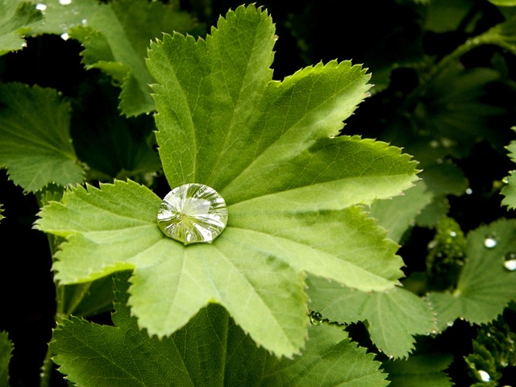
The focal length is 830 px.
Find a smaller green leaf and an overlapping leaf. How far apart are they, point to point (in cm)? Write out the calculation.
Smaller green leaf: pixel (378, 314), depth ≈ 12.2 cm
Overlapping leaf: pixel (256, 189), depth ≈ 11.0 cm
Offset in the image plane ≈ 2.5 cm
Depth offset = 12.2 - 11.0 = 1.2 cm
Straight-line distance = √(offset in the image plane² + depth offset²) = √(2.5² + 1.2²) = 2.8 cm
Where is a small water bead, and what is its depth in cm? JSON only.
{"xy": [193, 214], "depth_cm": 10.8}
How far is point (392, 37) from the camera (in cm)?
16.0
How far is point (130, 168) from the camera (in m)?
0.14
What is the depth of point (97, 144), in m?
0.14
